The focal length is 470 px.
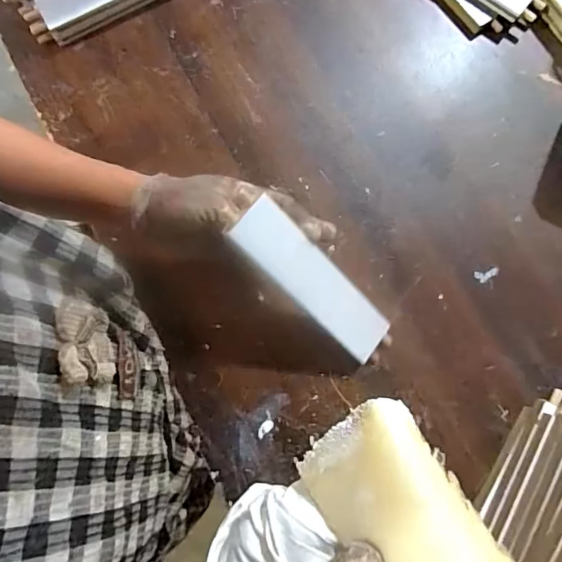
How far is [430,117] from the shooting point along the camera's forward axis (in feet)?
1.651

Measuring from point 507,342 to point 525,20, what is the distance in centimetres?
36.3

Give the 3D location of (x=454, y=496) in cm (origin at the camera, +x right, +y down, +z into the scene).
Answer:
(7.9, 9.5, 23.4)

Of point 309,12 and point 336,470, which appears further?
point 309,12

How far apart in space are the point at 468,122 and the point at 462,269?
164 millimetres

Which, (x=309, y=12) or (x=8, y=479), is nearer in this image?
(x=8, y=479)

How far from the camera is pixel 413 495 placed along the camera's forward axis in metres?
0.213

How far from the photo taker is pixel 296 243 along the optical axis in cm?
39.6

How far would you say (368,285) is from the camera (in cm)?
49.0

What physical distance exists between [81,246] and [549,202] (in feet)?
1.510

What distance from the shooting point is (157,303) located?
47.8 centimetres

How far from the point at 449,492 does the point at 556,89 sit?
47.6 centimetres

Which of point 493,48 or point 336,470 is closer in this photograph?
point 336,470

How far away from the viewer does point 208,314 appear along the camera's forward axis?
484 millimetres

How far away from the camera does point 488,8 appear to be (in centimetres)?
49.9

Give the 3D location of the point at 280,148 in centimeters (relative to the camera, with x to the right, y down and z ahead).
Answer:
(0.0, -15.0, 49.7)

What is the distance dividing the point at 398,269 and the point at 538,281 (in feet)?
0.471

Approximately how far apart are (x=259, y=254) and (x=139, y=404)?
14.2 cm

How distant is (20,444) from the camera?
0.220m

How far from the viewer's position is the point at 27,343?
0.234 metres

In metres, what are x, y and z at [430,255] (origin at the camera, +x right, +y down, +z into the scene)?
(0.156, -0.031, 0.493)
